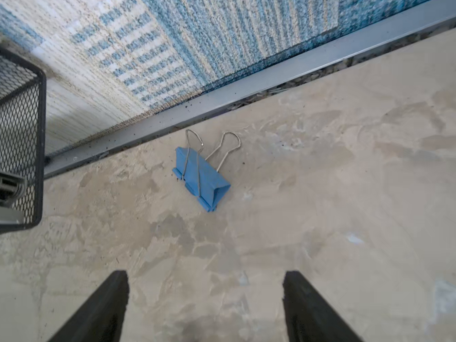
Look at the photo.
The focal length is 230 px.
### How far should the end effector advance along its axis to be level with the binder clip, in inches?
3.2 in

